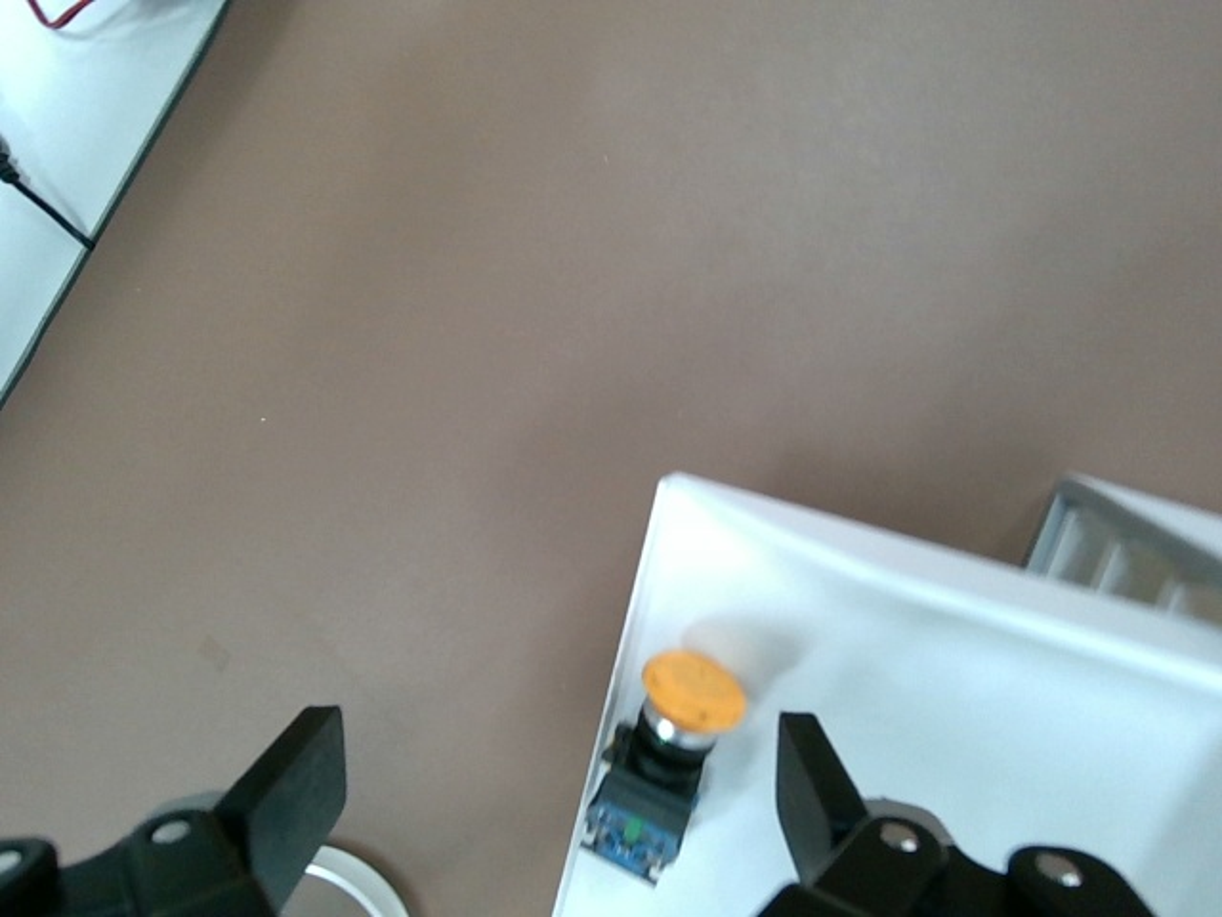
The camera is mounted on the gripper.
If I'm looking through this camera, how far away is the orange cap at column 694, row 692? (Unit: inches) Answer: 10.3
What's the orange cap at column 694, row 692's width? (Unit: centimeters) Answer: 2.7
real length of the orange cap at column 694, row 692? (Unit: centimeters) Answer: 3.8
